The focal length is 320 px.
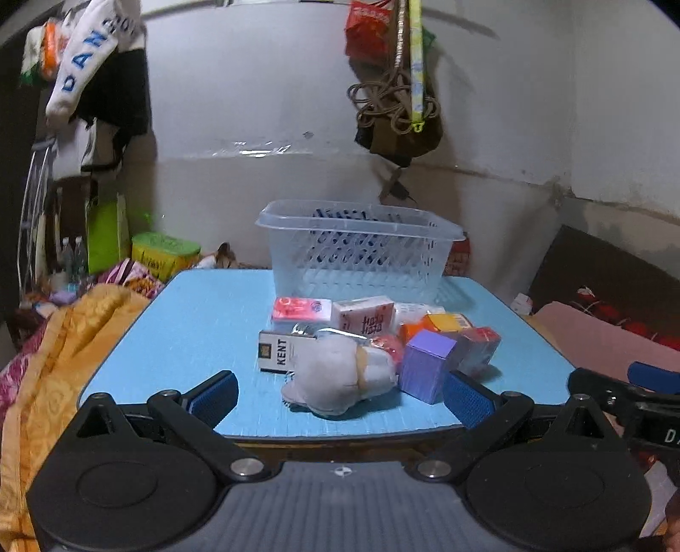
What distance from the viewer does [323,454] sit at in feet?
0.757

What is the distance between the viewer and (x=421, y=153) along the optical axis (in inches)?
35.61

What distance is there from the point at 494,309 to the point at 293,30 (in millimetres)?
1168

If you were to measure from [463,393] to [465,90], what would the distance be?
4.231 ft

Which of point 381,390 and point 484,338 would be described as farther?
point 484,338

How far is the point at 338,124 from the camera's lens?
102.4cm

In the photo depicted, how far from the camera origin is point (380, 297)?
36.3 centimetres

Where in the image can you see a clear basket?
(357, 250)

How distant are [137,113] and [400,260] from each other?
112.5 cm

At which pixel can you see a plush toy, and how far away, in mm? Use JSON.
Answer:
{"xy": [340, 376], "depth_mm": 240}

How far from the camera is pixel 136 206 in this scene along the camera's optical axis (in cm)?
107.9

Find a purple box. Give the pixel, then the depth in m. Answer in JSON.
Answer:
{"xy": [427, 365], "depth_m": 0.264}

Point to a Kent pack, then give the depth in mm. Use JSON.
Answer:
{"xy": [279, 352], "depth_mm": 292}

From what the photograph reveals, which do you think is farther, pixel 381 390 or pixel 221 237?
pixel 221 237

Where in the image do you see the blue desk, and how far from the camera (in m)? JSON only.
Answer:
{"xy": [179, 331], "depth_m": 0.351}

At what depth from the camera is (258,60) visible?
89.7 cm

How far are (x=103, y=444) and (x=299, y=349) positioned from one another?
21.5cm

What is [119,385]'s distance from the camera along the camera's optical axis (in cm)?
25.0

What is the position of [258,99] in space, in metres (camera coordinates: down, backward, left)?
(-0.739, -0.964, 0.296)

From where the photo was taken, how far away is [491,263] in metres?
1.264

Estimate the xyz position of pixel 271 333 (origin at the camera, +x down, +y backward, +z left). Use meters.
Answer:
(0.030, -0.296, 0.064)

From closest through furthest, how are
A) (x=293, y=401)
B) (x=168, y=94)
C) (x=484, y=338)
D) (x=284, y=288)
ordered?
(x=293, y=401), (x=484, y=338), (x=284, y=288), (x=168, y=94)
